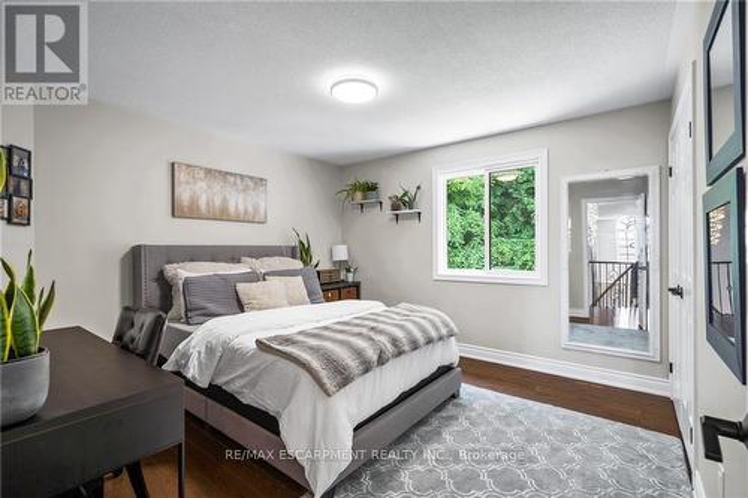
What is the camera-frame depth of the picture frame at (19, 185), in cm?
238.2
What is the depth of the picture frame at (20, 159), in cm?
239.5
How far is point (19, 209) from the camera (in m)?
2.381
